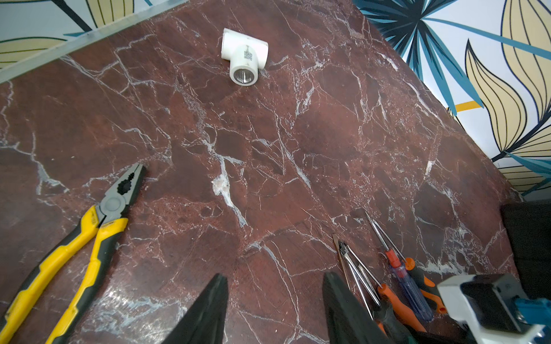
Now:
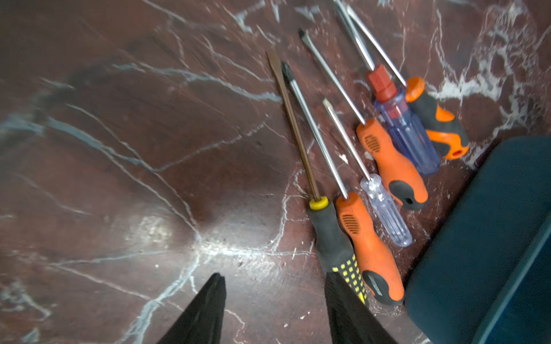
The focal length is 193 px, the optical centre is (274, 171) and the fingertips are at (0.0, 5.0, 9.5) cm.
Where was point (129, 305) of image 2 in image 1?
out of view
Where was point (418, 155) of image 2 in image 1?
[417, 304]
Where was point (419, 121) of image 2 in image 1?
[414, 282]
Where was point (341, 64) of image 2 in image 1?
[372, 243]
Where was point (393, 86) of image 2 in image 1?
[398, 261]
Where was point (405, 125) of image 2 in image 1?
[407, 282]
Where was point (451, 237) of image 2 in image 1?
out of view
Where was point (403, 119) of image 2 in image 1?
[406, 279]
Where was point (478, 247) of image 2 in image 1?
out of view
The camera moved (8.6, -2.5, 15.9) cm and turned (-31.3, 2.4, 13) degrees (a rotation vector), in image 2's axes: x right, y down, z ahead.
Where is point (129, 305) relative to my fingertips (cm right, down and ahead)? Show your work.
Same point in image 1: out of view, so can't triangulate
Depth by eye ≈ 11.6 cm
Right of the camera ≈ -8.8 cm
Down from the camera ≈ 7.6 cm
Offset = (right, down, depth) - fingertips = (-8.8, 7.6, 11.6) - (0.0, 5.0, 9.5) = (-8.8, 2.6, 2.1) cm
Is that point where the fingertips would close? no
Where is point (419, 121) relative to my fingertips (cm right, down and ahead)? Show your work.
Same point in image 1: (414, 282)
Lens distortion: small
Corrected for the turn = (414, 282) rotated by (31.3, -2.4, -13) degrees = (397, 138)
Shift in x = 397 - 419 = -22 px
Pixels from centre = 397 - 274 = 123 px
Depth = (focal length · move right - pixels from centre · move ahead) / shift = (193 · 8.6 - 123 · 15.9) / (-22) = (1659.8 - 1955.7) / (-22) = -295.9 / (-22) = 13.4 cm
Right of the camera ≈ 10.1 cm
Down from the camera ≈ -3.3 cm
Offset = (right, down, depth) - fingertips = (10.1, -3.3, 13.4) - (0.0, 5.0, 9.5) = (10.1, -8.3, 3.9) cm
Is that point where the fingertips would close? no
